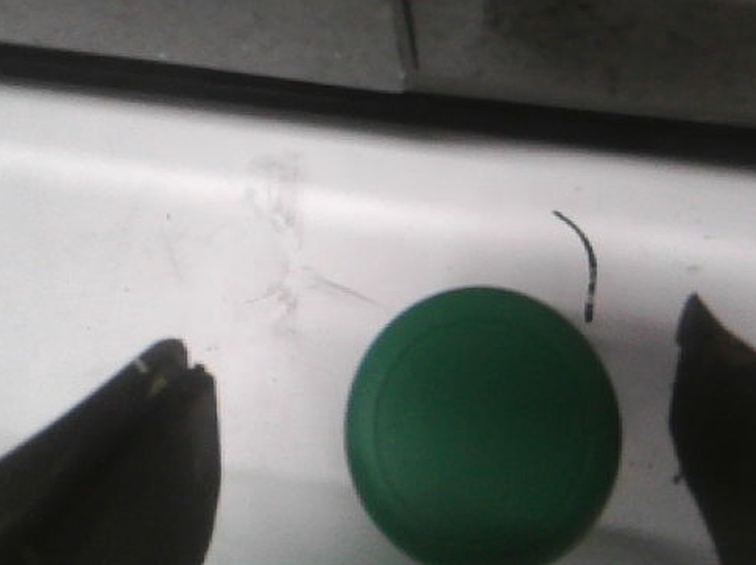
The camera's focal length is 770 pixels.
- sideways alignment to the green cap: Right: 0.5 cm.
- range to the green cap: 10.4 cm.
